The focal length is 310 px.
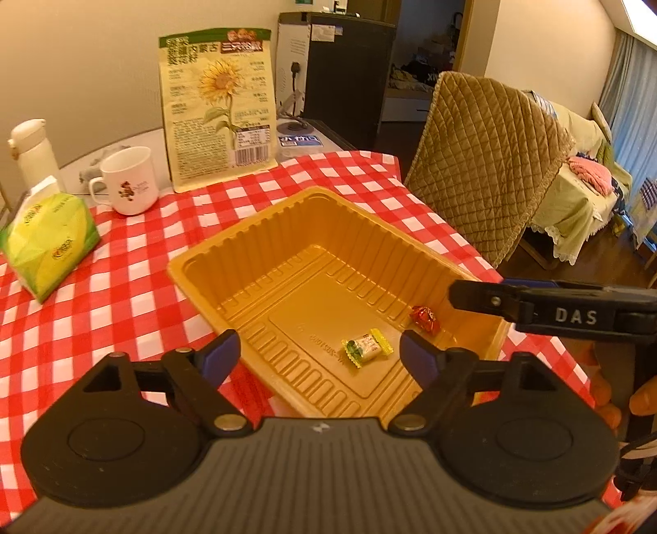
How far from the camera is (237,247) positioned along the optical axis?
0.304 metres

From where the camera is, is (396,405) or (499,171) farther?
(499,171)

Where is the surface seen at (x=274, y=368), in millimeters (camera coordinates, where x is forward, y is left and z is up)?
(268, 43, -100)

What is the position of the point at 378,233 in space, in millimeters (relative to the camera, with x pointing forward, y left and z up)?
(337, -64, 30)

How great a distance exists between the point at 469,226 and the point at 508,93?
1.338 ft

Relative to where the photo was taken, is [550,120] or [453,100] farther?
[453,100]

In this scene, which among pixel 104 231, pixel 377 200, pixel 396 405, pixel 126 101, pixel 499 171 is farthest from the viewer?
pixel 126 101

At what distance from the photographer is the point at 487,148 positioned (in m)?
0.703

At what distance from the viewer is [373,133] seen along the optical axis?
102.7 centimetres

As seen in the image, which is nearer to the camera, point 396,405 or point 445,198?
point 396,405

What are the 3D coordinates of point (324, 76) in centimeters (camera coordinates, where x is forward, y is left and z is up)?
(81.0, -1.2, 55.6)

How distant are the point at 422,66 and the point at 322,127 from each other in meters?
3.285

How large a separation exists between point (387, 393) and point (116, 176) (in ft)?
1.416

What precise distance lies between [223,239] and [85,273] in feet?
0.714

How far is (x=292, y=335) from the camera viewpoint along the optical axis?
0.973ft

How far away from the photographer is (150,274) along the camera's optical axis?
1.084 feet

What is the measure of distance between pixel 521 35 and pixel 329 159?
76.29 inches

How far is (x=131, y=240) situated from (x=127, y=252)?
0.022 m

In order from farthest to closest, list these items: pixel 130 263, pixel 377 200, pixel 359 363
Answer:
pixel 377 200, pixel 130 263, pixel 359 363

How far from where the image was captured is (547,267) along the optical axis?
153.1cm

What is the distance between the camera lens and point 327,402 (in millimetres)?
250

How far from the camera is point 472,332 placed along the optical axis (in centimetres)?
28.6

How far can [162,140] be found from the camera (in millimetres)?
605
